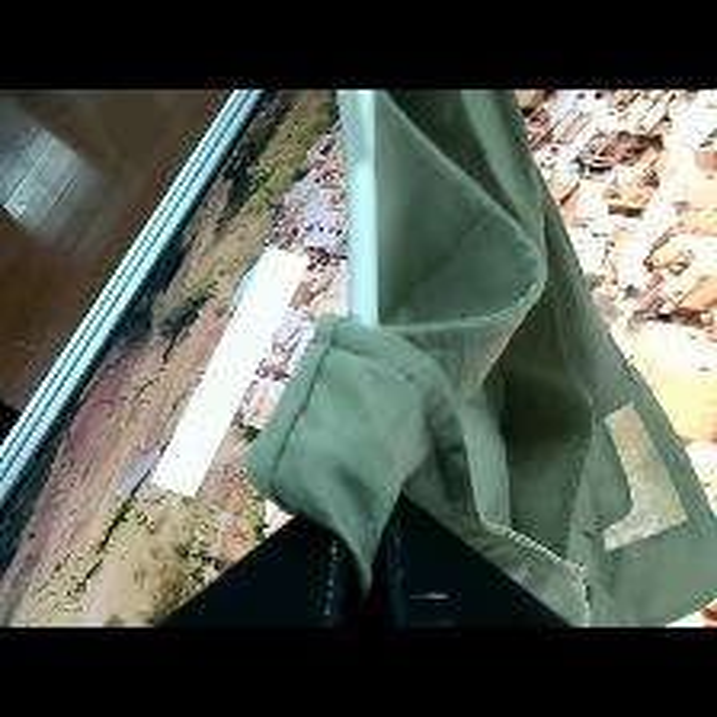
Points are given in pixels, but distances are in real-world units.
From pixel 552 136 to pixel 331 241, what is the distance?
0.917ft

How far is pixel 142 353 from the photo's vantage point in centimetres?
95.8

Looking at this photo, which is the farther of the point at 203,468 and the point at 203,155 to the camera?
the point at 203,155

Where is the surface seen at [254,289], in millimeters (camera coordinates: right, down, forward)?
(-107, -104, 933)

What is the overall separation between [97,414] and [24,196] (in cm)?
238.9

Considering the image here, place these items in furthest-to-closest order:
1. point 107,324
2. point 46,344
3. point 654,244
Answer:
point 46,344, point 107,324, point 654,244

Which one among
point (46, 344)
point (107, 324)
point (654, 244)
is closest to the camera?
point (654, 244)

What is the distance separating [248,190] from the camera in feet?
3.435

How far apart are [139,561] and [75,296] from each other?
6.112ft

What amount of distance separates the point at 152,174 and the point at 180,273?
1838 millimetres

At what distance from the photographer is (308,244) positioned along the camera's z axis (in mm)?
938

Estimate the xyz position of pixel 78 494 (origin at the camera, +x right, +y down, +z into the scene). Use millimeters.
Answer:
(-301, 136, 873)

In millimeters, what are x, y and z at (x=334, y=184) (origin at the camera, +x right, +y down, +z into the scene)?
(-10, -244, 980)

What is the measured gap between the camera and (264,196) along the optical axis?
1.025 m

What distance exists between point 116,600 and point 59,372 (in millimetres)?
360

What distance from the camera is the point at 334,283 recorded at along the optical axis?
88.4 cm

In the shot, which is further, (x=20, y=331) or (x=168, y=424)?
(x=20, y=331)

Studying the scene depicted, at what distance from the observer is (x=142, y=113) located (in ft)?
9.753

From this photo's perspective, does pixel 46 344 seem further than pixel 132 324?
Yes

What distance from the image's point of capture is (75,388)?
97.4cm

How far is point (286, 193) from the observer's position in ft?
3.320

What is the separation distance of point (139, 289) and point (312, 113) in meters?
0.346

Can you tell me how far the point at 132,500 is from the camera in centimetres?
83.3
